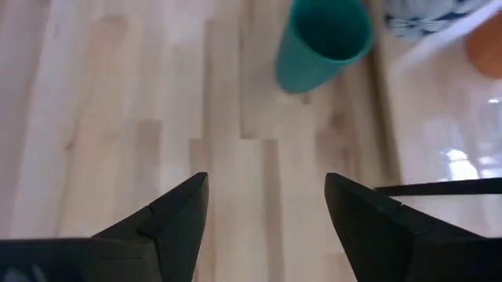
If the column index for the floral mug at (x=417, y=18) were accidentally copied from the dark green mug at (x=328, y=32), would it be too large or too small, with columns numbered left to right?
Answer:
too small
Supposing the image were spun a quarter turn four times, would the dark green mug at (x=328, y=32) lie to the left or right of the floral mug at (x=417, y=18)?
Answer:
left
